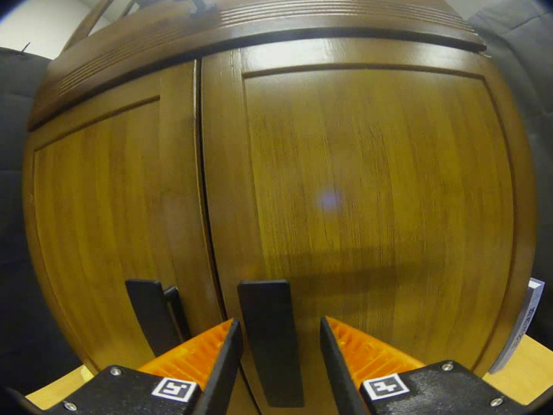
Input: Along the viewing direction, how far away is the spot at (425, 244)? Tell me briefly.
Output: Around 145 millimeters.
Input: In this picture, how far from the camera is the spot at (274, 372)? Tell me briefly.
Output: Looks like 128 millimeters.
Input: Find the distance between the spot at (483, 136) and the camera. Tell me briefly.
Output: About 134 millimeters from the camera.
Input: i need the depth for the spot at (167, 253)
Tell me briefly.
Output: It's about 156 millimeters away.
Input: How far off is the spot at (388, 285) from whoever took this picture? Tell me briefly.
Output: Somewhere near 147 millimeters.
Input: Range to the spot at (157, 156)? Tell me briefly.
Output: Around 152 millimeters.
